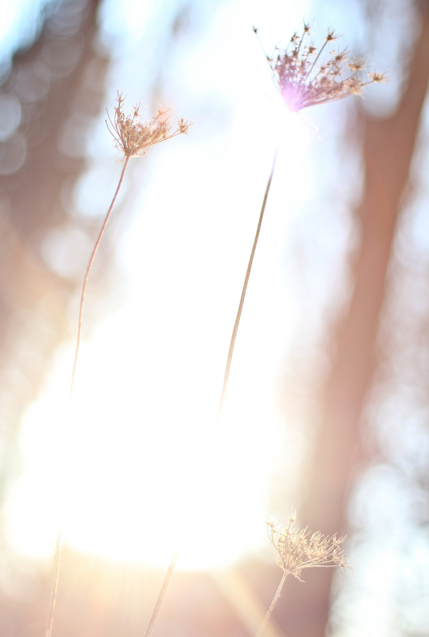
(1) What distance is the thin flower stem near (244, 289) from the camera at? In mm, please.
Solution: It's about 190 mm away.
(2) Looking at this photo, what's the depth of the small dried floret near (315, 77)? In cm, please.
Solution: Approximately 21.8 cm.
